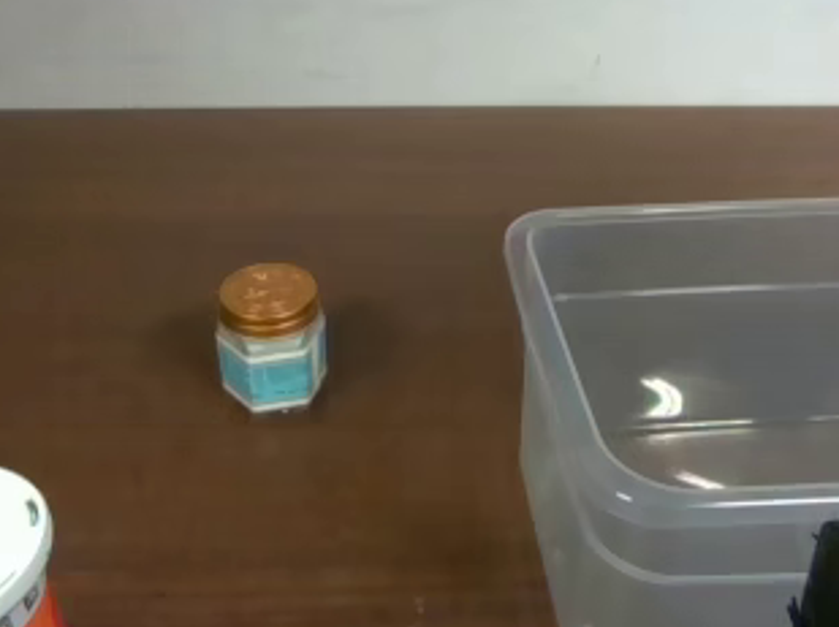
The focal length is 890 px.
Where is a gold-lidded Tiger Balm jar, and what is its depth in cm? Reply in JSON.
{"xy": [270, 340], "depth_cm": 34.0}
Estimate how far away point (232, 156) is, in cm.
55.6
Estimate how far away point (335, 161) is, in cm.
55.2
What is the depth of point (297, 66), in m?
0.604
